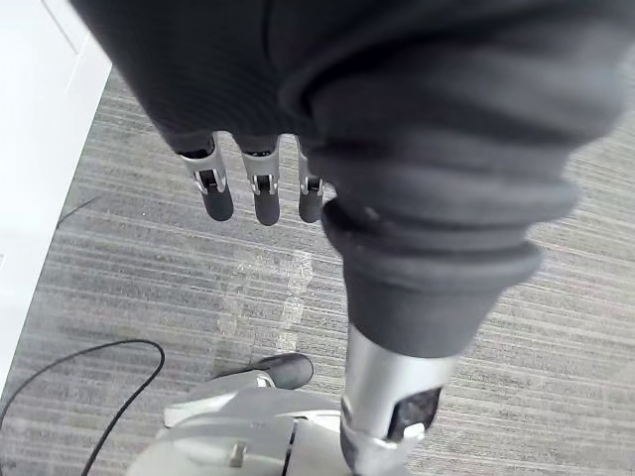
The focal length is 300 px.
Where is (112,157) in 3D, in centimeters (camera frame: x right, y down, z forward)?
(-45.1, -18.7, 63.3)

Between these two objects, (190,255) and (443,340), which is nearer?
(443,340)

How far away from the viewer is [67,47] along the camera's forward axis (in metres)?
0.491

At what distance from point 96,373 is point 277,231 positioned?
0.430m

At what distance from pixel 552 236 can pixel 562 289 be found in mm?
138

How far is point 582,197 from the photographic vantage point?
2.775 ft

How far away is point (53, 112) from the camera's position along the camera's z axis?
0.497m

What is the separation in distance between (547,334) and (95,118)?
1.144m

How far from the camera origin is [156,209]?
62.5 cm

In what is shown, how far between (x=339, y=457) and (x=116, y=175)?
27.45 inches

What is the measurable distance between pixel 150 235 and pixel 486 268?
677mm

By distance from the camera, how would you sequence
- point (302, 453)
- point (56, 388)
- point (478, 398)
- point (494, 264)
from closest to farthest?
point (494, 264)
point (302, 453)
point (56, 388)
point (478, 398)

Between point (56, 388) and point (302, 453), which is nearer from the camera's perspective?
point (302, 453)

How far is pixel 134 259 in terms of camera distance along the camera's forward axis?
603 millimetres

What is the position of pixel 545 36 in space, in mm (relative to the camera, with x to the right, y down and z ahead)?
(33, -32, 46)

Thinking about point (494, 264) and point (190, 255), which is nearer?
point (494, 264)

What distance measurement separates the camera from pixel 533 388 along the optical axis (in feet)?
2.301

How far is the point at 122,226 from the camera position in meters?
0.608

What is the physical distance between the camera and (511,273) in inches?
2.62

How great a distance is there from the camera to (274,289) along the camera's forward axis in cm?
64.3

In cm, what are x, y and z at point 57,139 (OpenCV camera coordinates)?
(-46.5, -18.4, 51.6)

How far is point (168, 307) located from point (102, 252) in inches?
6.61

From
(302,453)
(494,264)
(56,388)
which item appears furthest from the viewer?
(56,388)
